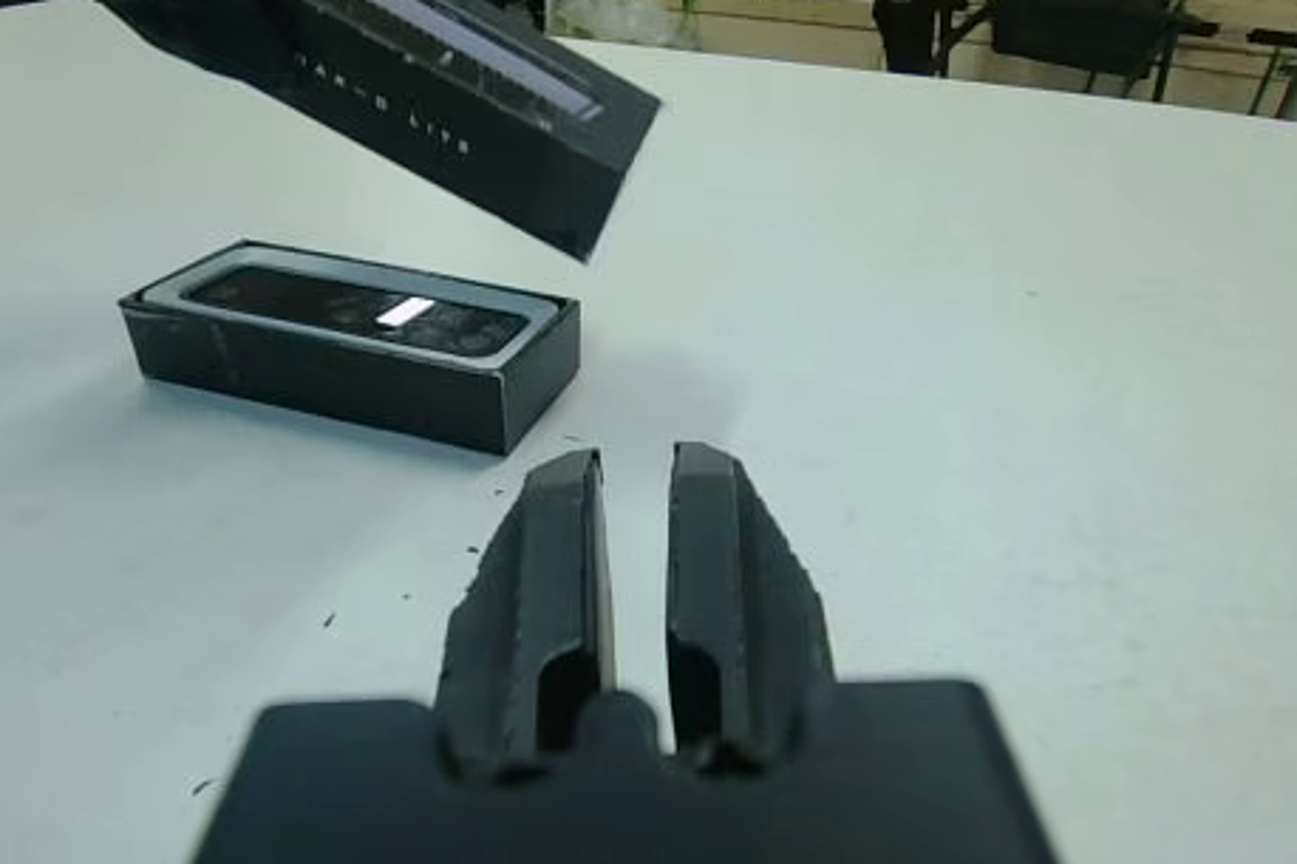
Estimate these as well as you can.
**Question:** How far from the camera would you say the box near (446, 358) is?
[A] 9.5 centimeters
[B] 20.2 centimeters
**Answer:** B

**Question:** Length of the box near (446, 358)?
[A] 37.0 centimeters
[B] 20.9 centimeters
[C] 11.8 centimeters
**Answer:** C

